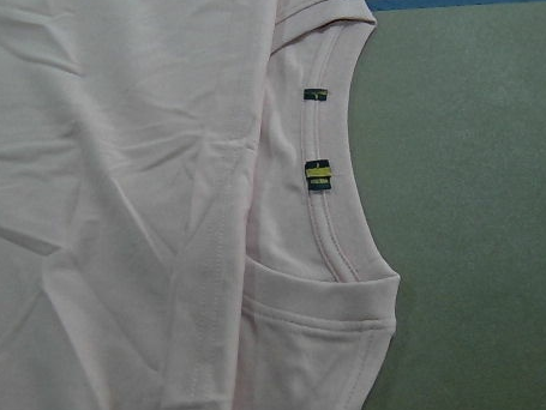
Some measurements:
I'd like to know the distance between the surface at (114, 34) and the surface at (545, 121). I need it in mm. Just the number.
247
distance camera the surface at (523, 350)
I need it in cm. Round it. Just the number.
22
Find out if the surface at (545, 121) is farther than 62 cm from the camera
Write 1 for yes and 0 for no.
0
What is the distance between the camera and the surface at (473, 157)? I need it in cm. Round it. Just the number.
27
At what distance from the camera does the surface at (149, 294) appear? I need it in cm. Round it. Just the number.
26
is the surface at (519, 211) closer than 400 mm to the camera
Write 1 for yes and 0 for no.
1
